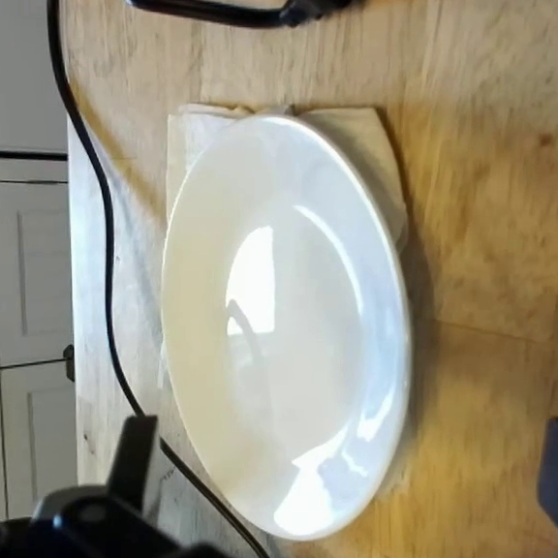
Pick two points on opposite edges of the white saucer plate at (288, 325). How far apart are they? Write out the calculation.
True size ≈ 17.0 cm
Edges: (272, 113), (301, 540)
Apparent size = √((301 - 272)² + (540 - 113)²) = 428 px
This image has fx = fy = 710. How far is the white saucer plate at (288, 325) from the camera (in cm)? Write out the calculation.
Distance = focal length × true size / apparent size = 710 × 17.0 / 428 = 28.2 cm
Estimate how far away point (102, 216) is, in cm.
44.9
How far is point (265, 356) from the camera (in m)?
0.321
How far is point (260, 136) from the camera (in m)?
0.285
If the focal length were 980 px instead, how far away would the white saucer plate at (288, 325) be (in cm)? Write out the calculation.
Distance = focal length × true size / apparent size = 980 × 17.0 / 428 = 38.9 cm
